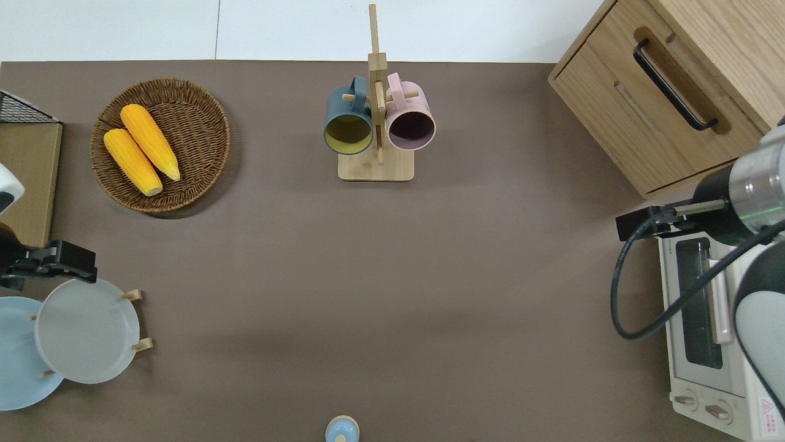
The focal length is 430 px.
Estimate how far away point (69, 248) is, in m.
0.478
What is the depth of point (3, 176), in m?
0.393
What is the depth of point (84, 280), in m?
0.533
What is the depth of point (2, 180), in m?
0.391
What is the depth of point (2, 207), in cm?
39.7
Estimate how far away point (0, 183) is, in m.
0.390
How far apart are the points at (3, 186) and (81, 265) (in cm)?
13.1
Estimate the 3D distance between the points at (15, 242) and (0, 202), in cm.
7.2
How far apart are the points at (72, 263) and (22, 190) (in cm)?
10.6
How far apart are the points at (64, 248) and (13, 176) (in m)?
0.101
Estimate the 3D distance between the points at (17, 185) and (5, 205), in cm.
2.2
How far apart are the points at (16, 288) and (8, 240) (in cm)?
14.8
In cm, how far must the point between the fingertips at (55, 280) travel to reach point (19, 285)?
4.2
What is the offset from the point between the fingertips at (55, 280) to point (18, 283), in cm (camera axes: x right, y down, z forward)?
-4.2, 0.3, -0.7
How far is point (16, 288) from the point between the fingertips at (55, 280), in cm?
4.4
